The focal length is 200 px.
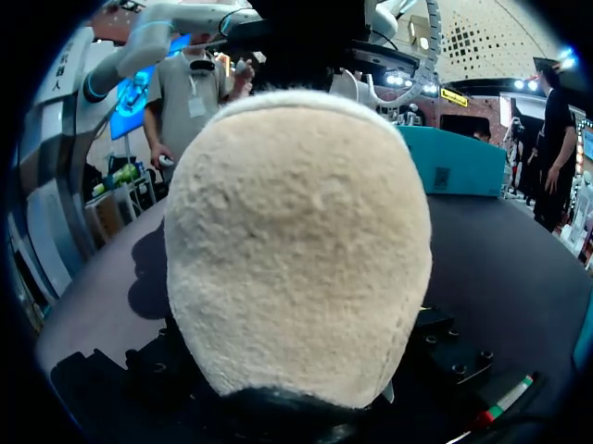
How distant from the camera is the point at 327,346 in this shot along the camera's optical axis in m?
0.046

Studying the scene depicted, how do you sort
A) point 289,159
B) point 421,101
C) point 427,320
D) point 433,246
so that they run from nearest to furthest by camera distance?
1. point 289,159
2. point 427,320
3. point 433,246
4. point 421,101

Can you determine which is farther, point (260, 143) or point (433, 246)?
point (433, 246)

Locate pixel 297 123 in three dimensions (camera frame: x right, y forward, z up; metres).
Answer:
(-0.003, 0.044, 0.026)

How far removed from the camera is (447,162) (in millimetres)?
317

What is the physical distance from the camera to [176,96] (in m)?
0.570

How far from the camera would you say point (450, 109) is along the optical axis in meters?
4.012

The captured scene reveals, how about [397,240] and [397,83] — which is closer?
[397,240]

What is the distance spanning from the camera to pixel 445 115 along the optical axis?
419.7 centimetres

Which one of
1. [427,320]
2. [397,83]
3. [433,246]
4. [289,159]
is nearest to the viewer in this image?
[289,159]

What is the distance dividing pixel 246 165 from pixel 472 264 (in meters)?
0.233

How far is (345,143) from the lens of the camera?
44 millimetres

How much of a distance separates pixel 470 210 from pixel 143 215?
2.264 ft

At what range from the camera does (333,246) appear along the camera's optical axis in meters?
0.046

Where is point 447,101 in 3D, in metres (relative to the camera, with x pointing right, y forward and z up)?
(4.264, 3.923, 3.910)

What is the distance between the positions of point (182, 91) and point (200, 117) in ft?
0.587

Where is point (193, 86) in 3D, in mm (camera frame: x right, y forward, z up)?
(-528, 588, 639)

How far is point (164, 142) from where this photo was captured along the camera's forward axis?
61.6cm

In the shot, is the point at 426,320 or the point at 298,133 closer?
the point at 298,133

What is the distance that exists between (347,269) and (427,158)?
39.3cm

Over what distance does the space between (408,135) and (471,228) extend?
10.85 inches

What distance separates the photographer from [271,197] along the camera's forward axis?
44 mm
